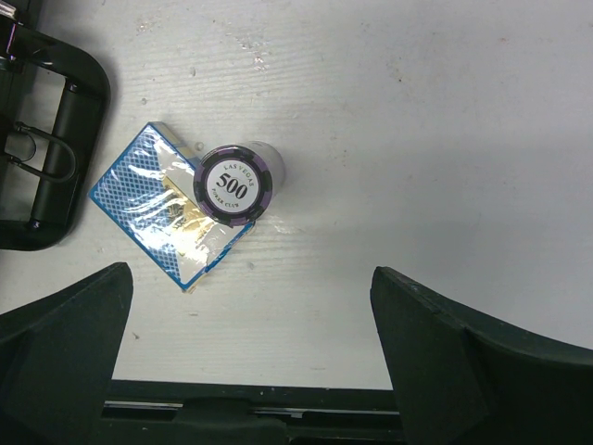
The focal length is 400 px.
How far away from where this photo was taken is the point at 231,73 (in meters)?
0.249

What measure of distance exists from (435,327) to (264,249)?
183mm

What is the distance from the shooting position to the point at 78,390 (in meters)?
0.099

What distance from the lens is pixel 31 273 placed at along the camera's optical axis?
0.285 m

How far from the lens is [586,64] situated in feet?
0.791

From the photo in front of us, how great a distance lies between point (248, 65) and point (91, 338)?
19.4cm

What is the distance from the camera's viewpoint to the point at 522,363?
0.069 m

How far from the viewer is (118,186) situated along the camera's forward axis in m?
0.246

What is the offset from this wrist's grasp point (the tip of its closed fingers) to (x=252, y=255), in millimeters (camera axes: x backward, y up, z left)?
(-126, -4, 13)

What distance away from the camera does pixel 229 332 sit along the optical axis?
0.946 ft

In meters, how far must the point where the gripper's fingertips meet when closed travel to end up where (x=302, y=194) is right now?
0.123

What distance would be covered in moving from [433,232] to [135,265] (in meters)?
0.204

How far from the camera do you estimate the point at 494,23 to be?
238mm

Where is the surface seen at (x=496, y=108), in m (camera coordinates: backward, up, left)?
(-0.248, 0.067, -0.118)

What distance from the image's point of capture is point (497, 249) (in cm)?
26.7

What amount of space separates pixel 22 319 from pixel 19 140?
0.660 feet

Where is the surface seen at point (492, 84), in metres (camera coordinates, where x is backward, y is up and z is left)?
(-0.245, 0.081, -0.114)

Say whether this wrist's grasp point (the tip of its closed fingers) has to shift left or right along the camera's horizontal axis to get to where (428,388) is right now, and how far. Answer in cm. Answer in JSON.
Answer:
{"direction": "right", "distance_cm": 5.0}

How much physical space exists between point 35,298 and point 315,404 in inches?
8.96

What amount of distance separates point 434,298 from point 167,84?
215mm

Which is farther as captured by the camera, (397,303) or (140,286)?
(140,286)

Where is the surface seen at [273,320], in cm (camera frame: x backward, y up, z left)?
(-28.5, -6.9, 1.6)

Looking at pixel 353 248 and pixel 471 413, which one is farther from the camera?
pixel 353 248

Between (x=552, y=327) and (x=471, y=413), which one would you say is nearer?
(x=471, y=413)

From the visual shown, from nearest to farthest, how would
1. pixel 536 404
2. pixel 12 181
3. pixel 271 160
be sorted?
pixel 536 404
pixel 271 160
pixel 12 181

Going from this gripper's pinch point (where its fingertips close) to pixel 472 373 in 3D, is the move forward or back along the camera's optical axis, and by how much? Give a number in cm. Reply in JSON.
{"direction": "back", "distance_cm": 6.5}

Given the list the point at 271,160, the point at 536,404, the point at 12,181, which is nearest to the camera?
the point at 536,404
